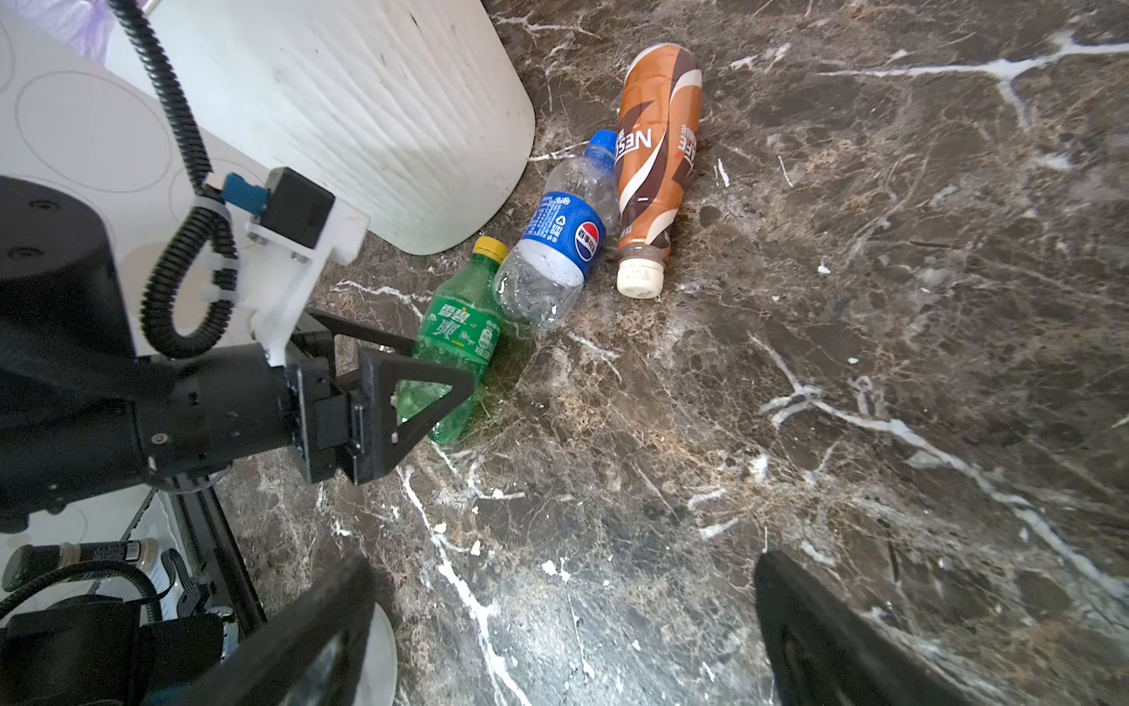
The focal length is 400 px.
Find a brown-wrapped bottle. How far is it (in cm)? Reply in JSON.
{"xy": [656, 153], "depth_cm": 26.8}
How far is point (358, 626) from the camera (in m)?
0.092
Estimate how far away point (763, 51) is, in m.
0.318
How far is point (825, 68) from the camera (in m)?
0.288
